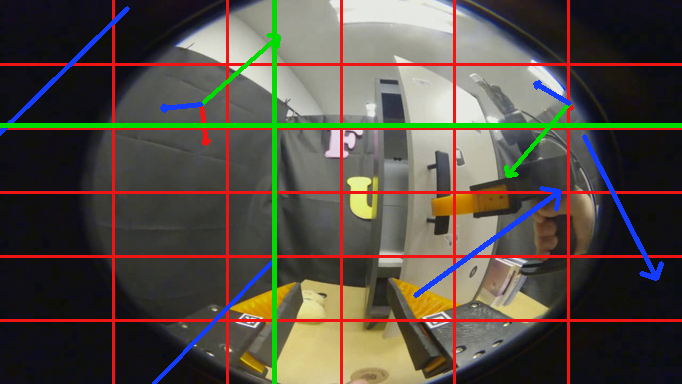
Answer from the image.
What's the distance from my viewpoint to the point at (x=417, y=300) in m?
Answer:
About 0.090 metres
